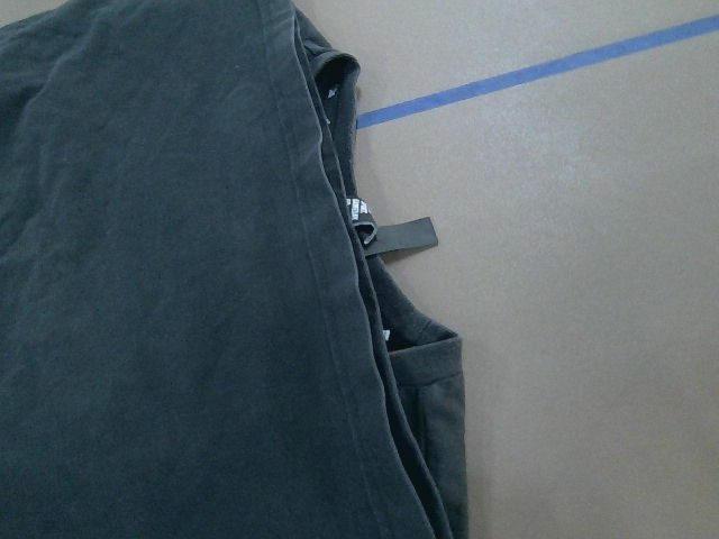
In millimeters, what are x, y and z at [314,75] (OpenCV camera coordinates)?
(-27, -112, 303)

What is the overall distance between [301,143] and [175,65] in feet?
0.398

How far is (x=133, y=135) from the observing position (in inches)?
12.59

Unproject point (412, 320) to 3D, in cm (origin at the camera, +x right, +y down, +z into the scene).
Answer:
(2.4, 2.4, 23.7)

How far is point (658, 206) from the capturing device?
23.9 centimetres

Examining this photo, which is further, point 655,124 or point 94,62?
point 94,62

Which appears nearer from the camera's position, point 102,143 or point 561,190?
point 561,190

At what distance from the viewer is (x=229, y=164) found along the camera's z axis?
294mm

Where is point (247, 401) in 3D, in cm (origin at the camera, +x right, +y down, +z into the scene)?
(-5.1, 6.1, 23.6)

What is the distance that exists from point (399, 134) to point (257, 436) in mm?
173

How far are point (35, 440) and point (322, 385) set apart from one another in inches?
5.77

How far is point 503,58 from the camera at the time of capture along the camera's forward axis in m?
0.293

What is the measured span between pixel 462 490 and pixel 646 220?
14.6cm

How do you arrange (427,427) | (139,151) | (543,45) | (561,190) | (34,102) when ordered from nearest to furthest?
(427,427) < (561,190) < (543,45) < (139,151) < (34,102)

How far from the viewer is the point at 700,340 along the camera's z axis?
0.212m

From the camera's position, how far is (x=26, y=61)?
0.362 metres

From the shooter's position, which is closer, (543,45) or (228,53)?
(543,45)

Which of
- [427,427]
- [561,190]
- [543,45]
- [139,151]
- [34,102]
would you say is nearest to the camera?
[427,427]

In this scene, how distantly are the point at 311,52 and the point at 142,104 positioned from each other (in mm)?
113

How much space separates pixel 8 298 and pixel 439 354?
24.2 cm

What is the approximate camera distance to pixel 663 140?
252 millimetres

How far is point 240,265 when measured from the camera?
26.5 centimetres

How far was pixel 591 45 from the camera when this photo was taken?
28.4 cm
